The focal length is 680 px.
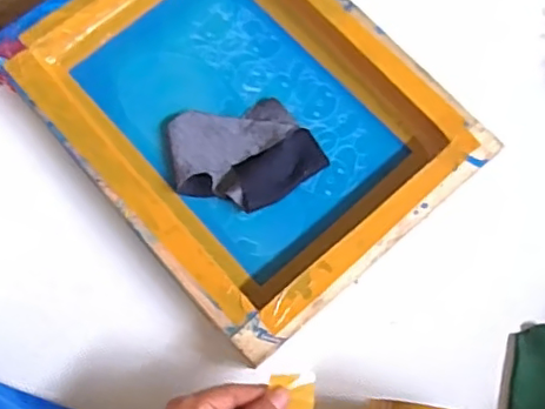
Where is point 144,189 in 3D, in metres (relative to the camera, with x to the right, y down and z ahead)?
(-0.120, -0.014, 0.628)

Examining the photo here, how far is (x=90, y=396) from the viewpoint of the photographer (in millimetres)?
607

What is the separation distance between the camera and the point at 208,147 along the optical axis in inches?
26.43

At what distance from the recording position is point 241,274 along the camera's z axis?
2.099ft

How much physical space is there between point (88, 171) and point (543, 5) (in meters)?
0.50

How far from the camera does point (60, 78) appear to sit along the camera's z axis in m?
0.66

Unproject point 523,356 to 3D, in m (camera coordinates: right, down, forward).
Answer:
(0.221, 0.135, 0.615)

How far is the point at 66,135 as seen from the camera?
25.15 inches

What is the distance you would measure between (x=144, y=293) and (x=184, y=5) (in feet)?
1.04

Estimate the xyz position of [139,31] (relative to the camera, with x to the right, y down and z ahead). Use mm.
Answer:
(-143, -186, 719)

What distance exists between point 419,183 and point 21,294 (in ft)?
1.28

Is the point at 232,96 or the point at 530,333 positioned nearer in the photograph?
the point at 530,333

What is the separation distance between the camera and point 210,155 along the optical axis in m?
0.67

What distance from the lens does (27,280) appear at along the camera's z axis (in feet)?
2.08

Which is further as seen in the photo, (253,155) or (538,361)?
(253,155)

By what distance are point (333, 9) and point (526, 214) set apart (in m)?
0.28

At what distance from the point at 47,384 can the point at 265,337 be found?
0.673 ft

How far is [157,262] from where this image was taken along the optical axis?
618 mm

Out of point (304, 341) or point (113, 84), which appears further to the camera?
point (113, 84)

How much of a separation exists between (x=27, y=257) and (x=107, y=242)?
0.08 metres

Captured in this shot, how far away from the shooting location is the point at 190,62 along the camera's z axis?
0.70 metres
